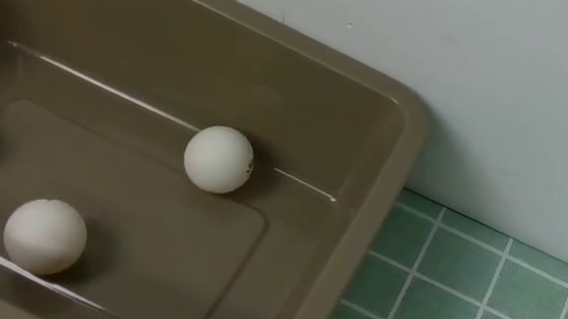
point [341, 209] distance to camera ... 58 cm
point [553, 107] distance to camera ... 50 cm
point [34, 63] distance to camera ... 62 cm
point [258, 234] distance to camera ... 57 cm
